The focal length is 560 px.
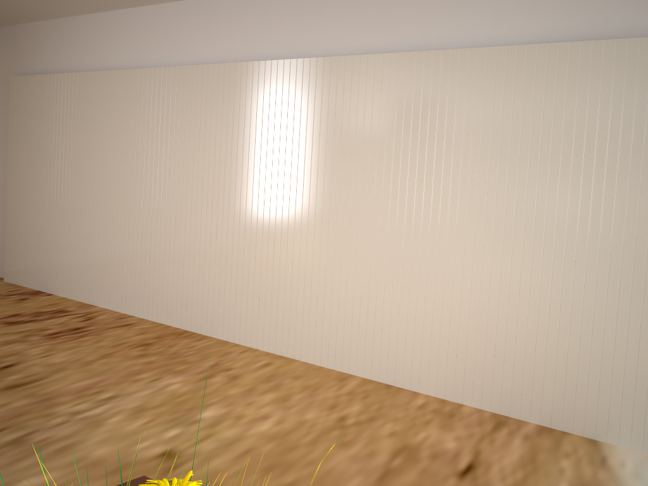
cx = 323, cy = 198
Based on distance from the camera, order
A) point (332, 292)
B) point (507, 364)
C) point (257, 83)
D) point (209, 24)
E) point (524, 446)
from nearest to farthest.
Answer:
point (524, 446)
point (507, 364)
point (332, 292)
point (257, 83)
point (209, 24)

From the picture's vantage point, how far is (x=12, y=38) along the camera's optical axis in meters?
5.35

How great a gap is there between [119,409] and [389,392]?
1450mm

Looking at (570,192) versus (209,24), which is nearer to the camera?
(570,192)

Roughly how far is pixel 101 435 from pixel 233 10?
2.82m

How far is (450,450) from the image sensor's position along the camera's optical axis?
2552 mm

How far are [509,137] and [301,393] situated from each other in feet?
5.88

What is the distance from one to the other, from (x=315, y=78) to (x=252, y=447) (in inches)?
84.9

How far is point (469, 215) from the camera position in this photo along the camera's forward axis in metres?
3.05

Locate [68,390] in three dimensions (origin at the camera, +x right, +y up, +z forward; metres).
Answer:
(-1.35, -1.02, 2.96)

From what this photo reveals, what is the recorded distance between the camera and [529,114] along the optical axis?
9.45 ft

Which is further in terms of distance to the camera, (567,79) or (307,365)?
(307,365)

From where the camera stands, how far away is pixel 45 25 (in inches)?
200

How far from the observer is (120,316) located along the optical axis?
14.5ft

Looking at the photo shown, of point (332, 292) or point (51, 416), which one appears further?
point (332, 292)

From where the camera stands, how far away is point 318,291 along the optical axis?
11.6 ft

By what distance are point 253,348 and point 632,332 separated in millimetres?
2294

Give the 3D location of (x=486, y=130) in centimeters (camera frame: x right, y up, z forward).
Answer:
(87, 36, 299)

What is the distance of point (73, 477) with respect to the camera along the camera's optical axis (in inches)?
85.5

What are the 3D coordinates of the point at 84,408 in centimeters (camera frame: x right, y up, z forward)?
(-119, -104, 277)

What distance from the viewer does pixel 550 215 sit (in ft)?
9.30

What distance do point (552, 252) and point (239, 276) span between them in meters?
2.05

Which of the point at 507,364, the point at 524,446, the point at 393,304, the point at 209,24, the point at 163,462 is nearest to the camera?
the point at 163,462
